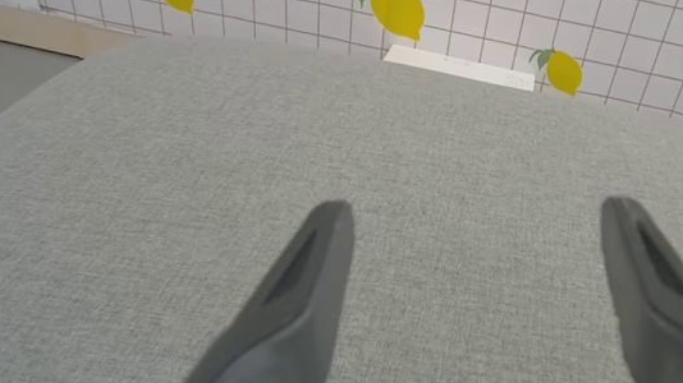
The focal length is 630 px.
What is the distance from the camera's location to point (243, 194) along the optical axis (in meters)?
0.31

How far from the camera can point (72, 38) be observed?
3.661 ft

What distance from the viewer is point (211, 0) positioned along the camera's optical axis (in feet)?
3.27

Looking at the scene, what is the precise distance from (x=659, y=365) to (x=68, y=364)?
0.653 feet

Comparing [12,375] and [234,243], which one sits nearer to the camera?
[12,375]

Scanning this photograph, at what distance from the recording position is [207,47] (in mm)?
440

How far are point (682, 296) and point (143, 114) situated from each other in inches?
12.62

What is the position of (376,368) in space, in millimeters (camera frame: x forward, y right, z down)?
(225, 13, 62)

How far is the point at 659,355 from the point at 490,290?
0.534 ft

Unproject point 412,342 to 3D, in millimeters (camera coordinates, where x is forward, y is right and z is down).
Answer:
(233, 26, 56)

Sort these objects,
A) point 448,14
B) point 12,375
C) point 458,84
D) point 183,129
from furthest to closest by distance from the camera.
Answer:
point 448,14 > point 458,84 > point 183,129 > point 12,375

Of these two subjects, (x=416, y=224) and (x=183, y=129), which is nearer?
(x=416, y=224)

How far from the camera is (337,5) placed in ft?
3.08

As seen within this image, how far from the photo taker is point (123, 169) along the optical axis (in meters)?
0.32

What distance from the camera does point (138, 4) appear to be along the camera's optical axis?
40.96 inches

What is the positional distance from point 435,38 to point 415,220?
0.68 m

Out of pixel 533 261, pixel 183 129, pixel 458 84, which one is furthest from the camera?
pixel 458 84

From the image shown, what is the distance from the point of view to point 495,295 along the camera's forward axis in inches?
9.89

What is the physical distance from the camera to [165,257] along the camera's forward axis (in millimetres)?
272

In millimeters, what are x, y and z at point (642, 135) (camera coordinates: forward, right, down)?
(365, 185, -35)

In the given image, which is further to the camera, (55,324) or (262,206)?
(262,206)

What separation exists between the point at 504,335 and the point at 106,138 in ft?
0.74

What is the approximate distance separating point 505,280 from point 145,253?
14.9 centimetres
